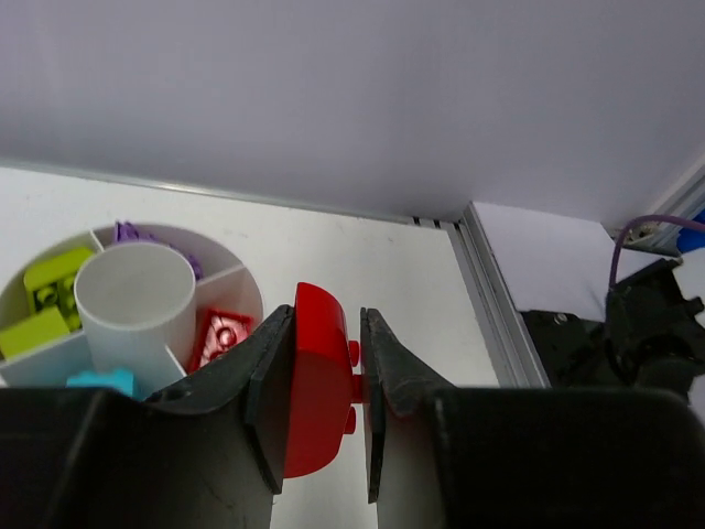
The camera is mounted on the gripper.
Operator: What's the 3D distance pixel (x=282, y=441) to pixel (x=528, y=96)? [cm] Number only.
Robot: 50.6
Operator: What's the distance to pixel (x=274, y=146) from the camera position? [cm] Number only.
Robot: 50.2
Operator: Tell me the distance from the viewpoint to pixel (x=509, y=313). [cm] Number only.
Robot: 47.3
